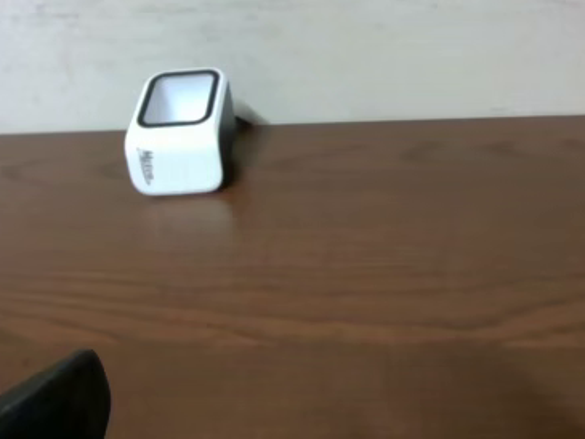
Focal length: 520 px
What's the range from the camera to the point at <286, 241>? Use inches. Leave out the unit.
Answer:
16.8
For this image, determine the depth of the point at <574, 101>. Use inches. Leave out the unit.
Answer:
21.5
Give me the range from the camera to the point at <244, 4>. Use inches. Leave out the unit.
Answer:
22.2
Find out if the point at <335, 332> is farther than 5.4 inches from the camera
(yes/no)
Answer:
yes
